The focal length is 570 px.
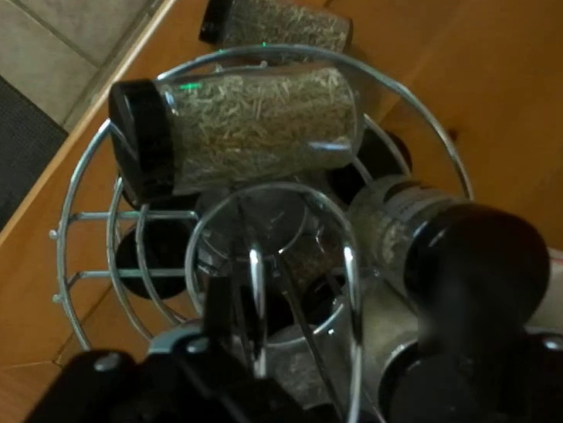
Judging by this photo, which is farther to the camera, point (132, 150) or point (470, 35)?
point (470, 35)

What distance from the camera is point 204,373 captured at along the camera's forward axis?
0.109 m

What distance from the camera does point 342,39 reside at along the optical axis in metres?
0.355

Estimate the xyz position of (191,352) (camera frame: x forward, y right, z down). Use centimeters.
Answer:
(11.7, -1.9, 3.0)

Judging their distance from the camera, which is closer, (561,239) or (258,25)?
(258,25)

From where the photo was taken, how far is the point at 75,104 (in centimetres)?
120.9

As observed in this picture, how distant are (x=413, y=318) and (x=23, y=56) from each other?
1.194m

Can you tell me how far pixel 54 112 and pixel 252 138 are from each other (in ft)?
3.703

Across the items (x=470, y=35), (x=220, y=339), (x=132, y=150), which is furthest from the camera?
(x=470, y=35)

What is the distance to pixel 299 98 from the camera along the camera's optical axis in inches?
8.29

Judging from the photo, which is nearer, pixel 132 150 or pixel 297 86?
pixel 132 150

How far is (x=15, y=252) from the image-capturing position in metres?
0.394

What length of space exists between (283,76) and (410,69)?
21.3cm

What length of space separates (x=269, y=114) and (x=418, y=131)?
232mm

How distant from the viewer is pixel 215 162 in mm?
202

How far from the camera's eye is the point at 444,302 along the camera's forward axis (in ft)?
0.613

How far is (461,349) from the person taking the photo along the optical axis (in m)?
0.162

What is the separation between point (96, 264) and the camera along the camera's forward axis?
40.2 centimetres

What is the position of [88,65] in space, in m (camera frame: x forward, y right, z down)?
(1.196, -0.413, -0.311)

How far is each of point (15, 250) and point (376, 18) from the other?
299 mm

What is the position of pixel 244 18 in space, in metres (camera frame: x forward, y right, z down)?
(0.350, -0.023, -0.117)

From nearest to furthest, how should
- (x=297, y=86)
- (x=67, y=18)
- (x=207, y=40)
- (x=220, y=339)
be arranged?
1. (x=220, y=339)
2. (x=297, y=86)
3. (x=207, y=40)
4. (x=67, y=18)

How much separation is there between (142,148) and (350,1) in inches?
9.86
